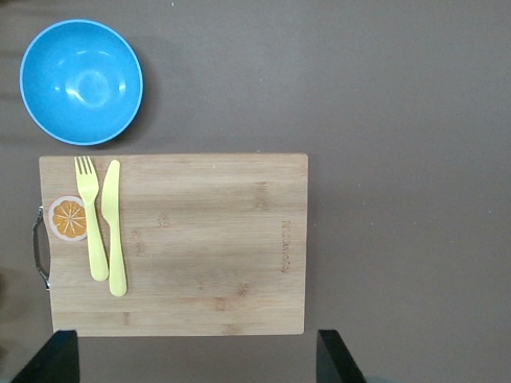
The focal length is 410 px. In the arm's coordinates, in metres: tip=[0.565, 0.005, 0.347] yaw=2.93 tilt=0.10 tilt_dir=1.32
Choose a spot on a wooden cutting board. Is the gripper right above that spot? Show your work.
Wooden cutting board: pixel (214, 222)
Going straight down, the gripper lands at: (216, 186)
Offset right in the image ≈ -0.002 m
Offset up in the image ≈ -0.046 m
Image right, in the arm's axes = (cos(yaw), sin(yaw)) = (cos(2.93), sin(2.93)) = (-0.978, 0.210)
Image up, in the arm's axes = (-sin(yaw), cos(yaw)) = (-0.210, -0.978)
Move = offset right * image right + offset up * image up = -0.002 * (-0.978, 0.210) + (-0.046) * (-0.210, -0.978) = (0.012, 0.045) m
Goal = tip + move = (0.565, 0.005) + (0.012, 0.045) = (0.577, 0.050) m
Length of the move = sqrt(0.012^2 + 0.045^2) = 0.047 m
Lined up (within 0.02 m)? 0.047 >= 0.02, so no
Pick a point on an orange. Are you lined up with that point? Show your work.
Orange: pixel (66, 212)
Going straight down, the gripper lands at: (216, 186)
Offset right in the image ≈ -0.184 m
Offset up in the image ≈ -0.027 m
Image right, in the arm's axes = (cos(yaw), sin(yaw)) = (cos(2.93), sin(2.93)) = (-0.978, 0.210)
Image up, in the arm's axes = (-sin(yaw), cos(yaw)) = (-0.210, -0.978)
Move = offset right * image right + offset up * image up = -0.184 * (-0.978, 0.210) + (-0.027) * (-0.210, -0.978) = (0.186, -0.012) m
Goal = tip + move = (0.565, 0.005) + (0.186, -0.012) = (0.751, -0.007) m
Length of the move = sqrt(0.186^2 + (-0.012)^2) = 0.186 m
Lined up (within 0.02 m)? 0.186 >= 0.02, so no
